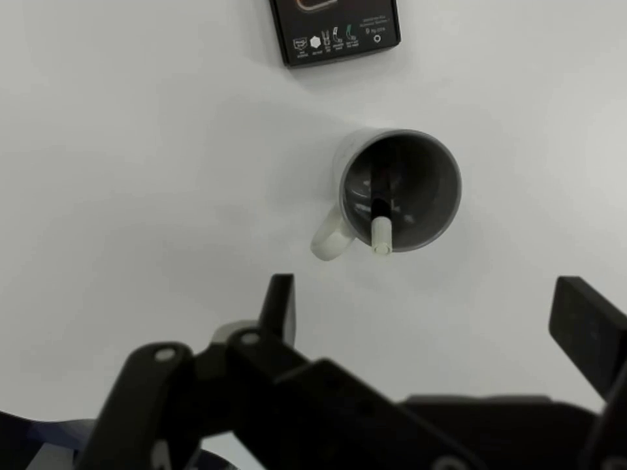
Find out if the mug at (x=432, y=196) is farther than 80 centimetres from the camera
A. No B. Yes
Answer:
A
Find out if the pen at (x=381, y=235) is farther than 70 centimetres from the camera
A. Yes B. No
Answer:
B
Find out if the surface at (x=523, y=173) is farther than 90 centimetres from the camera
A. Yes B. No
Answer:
B
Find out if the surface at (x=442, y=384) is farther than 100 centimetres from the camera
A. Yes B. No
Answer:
B
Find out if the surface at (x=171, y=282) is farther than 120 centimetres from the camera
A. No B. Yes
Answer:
A
